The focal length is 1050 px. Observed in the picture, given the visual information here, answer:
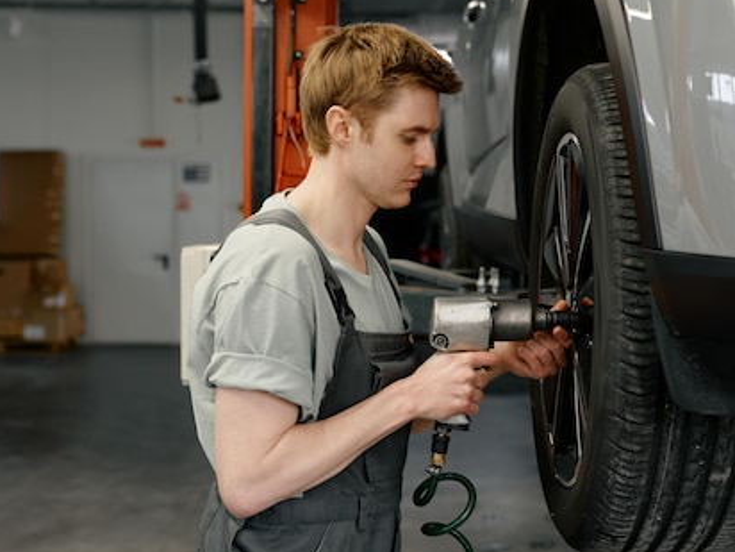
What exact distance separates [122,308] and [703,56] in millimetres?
11179

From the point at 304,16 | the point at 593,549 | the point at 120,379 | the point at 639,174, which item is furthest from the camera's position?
the point at 120,379

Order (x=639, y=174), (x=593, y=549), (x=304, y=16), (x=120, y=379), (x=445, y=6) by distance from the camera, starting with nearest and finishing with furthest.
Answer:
(x=639, y=174)
(x=593, y=549)
(x=304, y=16)
(x=120, y=379)
(x=445, y=6)

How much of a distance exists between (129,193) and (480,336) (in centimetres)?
1075

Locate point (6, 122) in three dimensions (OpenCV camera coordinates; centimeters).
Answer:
(-402, -171, 1189)

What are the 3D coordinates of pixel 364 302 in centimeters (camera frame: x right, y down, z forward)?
(0, 4, 158)

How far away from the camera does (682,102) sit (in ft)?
3.79

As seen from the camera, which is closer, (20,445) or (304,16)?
(304,16)

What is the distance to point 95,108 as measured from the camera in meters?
11.9

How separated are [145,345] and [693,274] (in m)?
10.9

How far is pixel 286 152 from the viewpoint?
8.92ft

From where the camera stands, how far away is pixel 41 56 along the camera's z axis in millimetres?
11890

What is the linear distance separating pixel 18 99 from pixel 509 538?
30.7 ft

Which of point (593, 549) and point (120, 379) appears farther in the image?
point (120, 379)

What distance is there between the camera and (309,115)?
5.00 feet

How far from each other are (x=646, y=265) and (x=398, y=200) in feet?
1.35

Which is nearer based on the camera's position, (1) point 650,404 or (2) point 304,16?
(1) point 650,404

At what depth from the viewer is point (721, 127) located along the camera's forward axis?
3.60 feet

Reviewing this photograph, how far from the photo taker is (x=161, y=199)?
11.8 meters

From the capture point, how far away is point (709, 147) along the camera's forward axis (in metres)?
1.11

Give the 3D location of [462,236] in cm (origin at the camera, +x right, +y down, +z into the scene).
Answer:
(41, -17, 449)

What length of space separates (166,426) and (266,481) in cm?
547

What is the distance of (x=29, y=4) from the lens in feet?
37.7
